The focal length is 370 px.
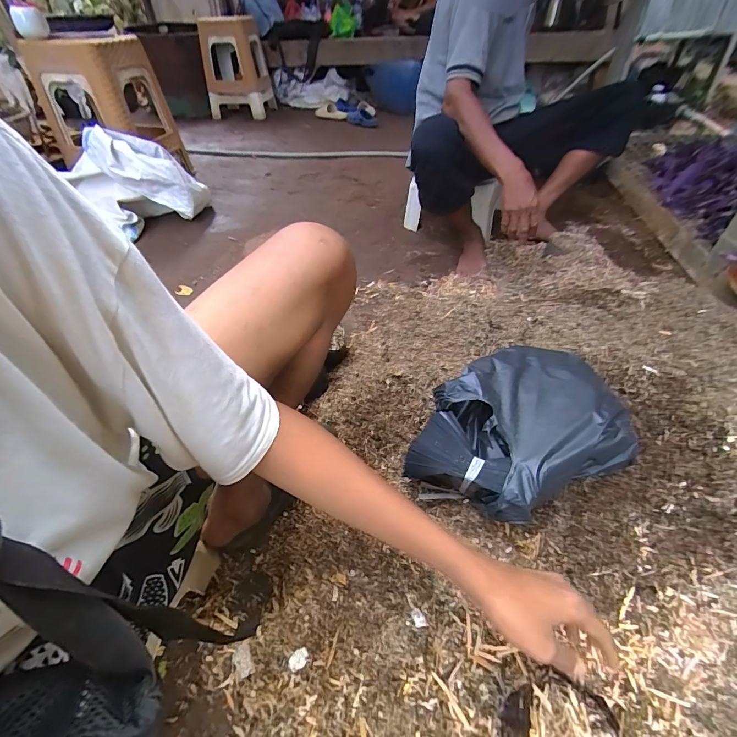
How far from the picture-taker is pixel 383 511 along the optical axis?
0.325m

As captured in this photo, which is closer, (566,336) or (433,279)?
(566,336)

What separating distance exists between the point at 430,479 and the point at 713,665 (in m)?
0.395

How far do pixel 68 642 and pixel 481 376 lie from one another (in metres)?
0.452

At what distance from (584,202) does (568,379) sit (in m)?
1.119

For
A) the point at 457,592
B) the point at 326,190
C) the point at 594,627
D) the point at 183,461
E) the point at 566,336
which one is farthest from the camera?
the point at 326,190

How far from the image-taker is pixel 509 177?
0.844 metres

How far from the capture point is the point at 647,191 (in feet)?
3.808

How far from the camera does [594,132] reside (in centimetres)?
102.3

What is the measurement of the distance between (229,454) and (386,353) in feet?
1.567

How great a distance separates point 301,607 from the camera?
1.605 feet

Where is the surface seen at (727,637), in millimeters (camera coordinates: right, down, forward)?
(444, 332, 455)

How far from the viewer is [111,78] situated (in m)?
1.439

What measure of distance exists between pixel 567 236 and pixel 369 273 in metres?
0.570

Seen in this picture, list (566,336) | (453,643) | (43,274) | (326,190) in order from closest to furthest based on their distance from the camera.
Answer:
(43,274), (453,643), (566,336), (326,190)

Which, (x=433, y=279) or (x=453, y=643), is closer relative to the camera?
(x=453, y=643)

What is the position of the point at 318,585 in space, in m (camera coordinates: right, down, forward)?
(-0.067, 0.289, 0.491)

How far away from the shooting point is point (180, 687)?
1.559 feet

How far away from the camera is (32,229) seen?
0.510 feet

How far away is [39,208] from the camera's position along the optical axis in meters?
0.157

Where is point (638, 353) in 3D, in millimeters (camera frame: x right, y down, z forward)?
(435, -24, 594)

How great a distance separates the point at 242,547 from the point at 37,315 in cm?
53.0

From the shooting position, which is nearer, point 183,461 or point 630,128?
point 183,461
